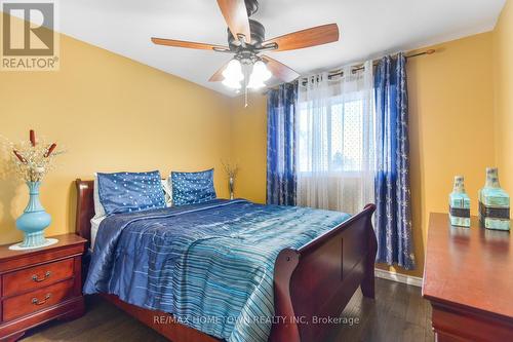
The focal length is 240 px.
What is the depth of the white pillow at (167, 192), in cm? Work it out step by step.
Endpoints: (165, 178), (171, 206)
Actual size ≈ 34.4 cm
Size in the image = sqrt((171 - 165)^2 + (206 - 178)^2) = 29 px
Depth = focal length * actual size / size in the image = 240 * 34.4 / 29 = 284.7 cm
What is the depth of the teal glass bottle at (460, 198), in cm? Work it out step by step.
Endpoints: (459, 175), (459, 226)
Actual size ≈ 29.9 cm
Size in the image = 226 - 175 = 51 px
Depth = focal length * actual size / size in the image = 240 * 29.9 / 51 = 140.7 cm
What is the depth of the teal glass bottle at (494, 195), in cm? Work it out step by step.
Endpoints: (494, 167), (494, 229)
Actual size ≈ 32.7 cm
Size in the image = 229 - 167 = 62 px
Depth = focal length * actual size / size in the image = 240 * 32.7 / 62 = 126.6 cm
